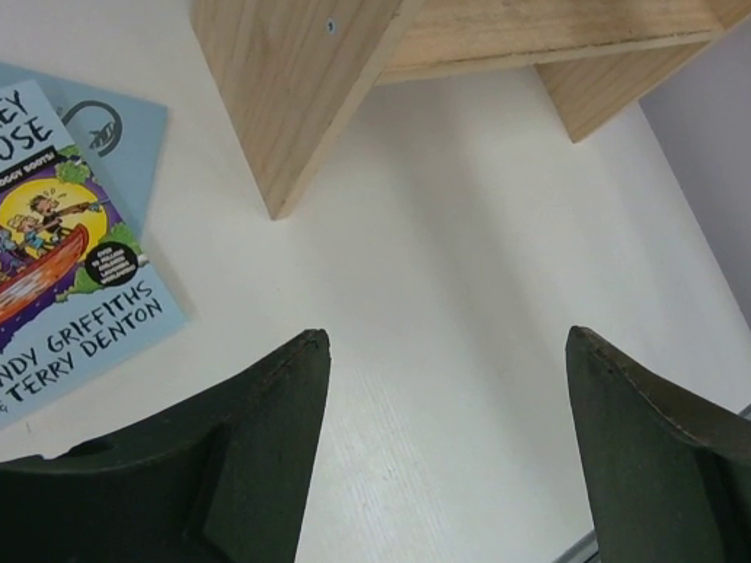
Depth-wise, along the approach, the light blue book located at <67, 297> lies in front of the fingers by 141 millimeters.
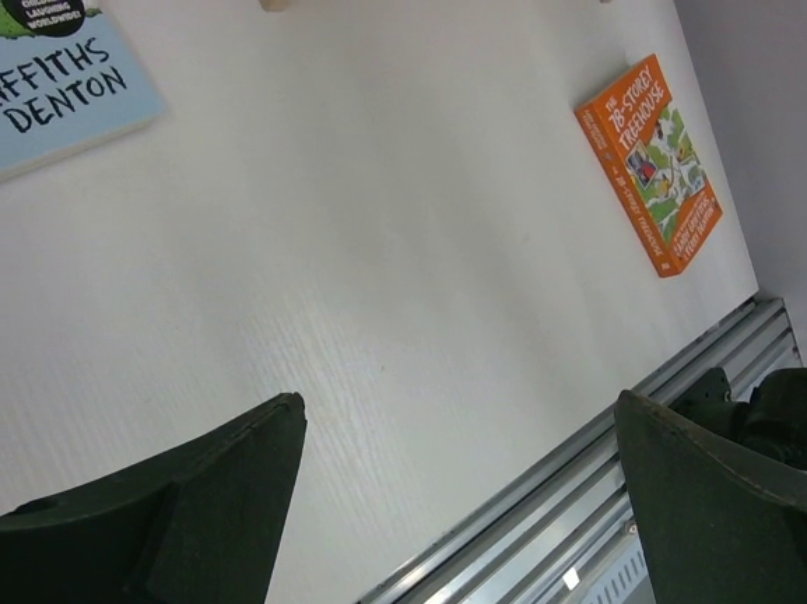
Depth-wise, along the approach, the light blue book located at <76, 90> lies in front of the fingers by 174 millimeters.
